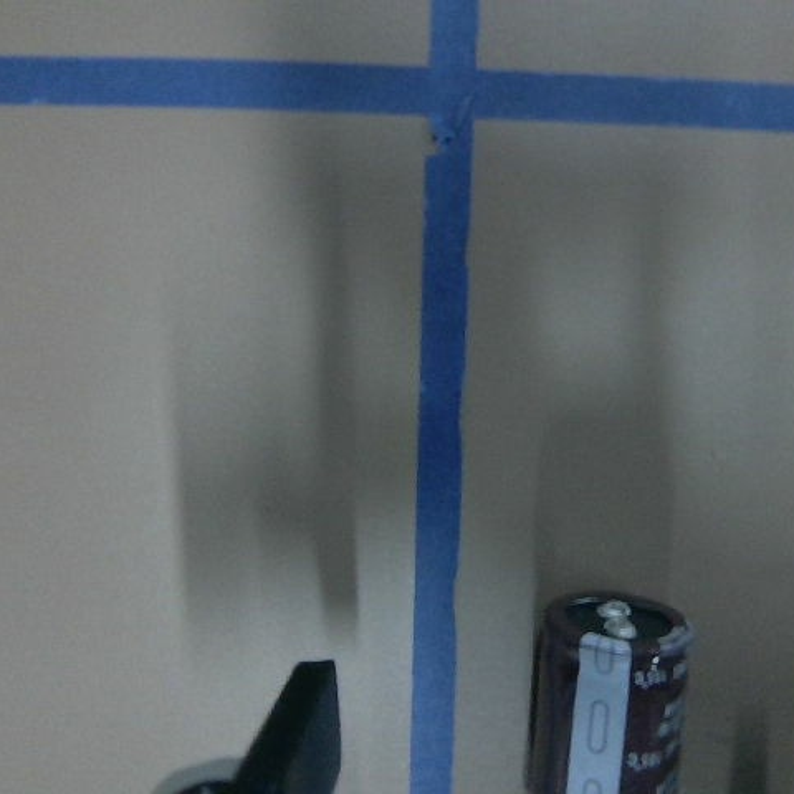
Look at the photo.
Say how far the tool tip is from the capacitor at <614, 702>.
Approximately 21mm
